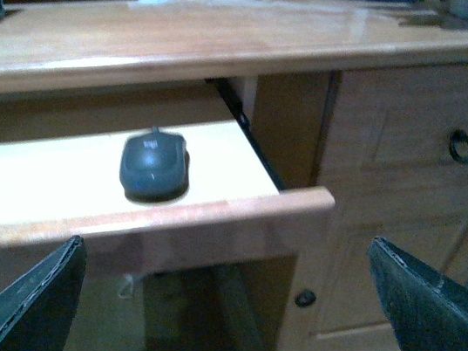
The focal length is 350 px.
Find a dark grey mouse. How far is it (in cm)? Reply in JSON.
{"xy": [153, 165], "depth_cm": 27.6}
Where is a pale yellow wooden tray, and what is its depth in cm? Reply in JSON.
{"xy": [22, 177], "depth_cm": 32.0}
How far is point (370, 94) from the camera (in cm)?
42.9
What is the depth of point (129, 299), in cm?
99.4
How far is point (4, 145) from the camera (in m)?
0.369
